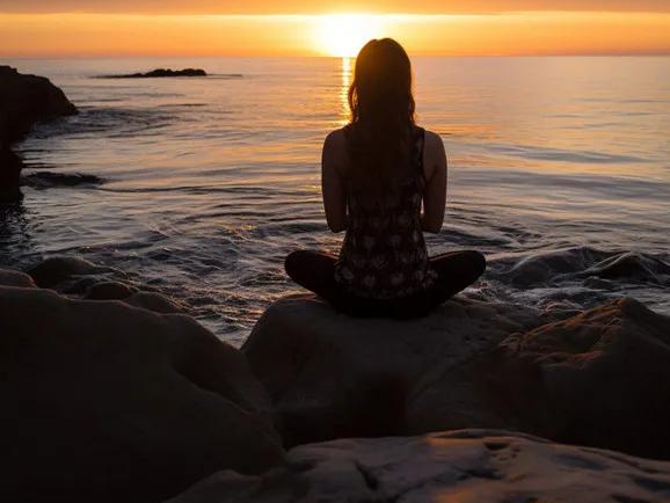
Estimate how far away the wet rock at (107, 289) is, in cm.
472.3
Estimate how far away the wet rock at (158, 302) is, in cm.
423.0
